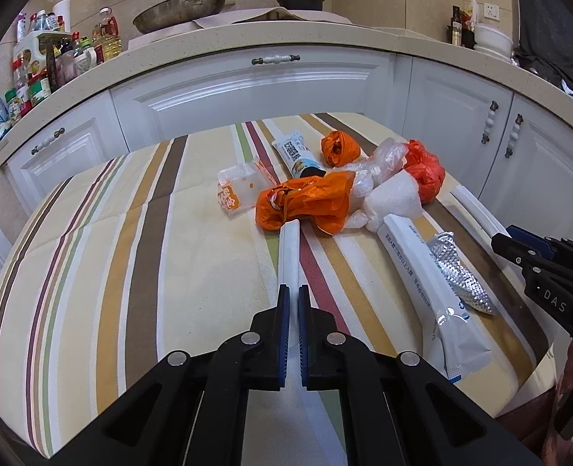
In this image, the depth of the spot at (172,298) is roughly 15.8cm.
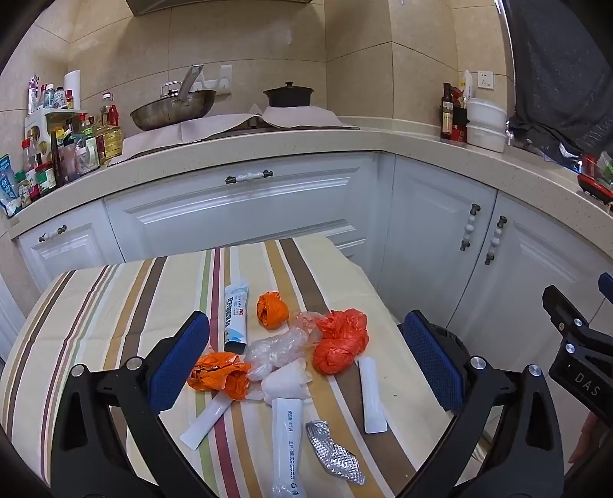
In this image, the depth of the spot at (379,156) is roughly 69.0cm.
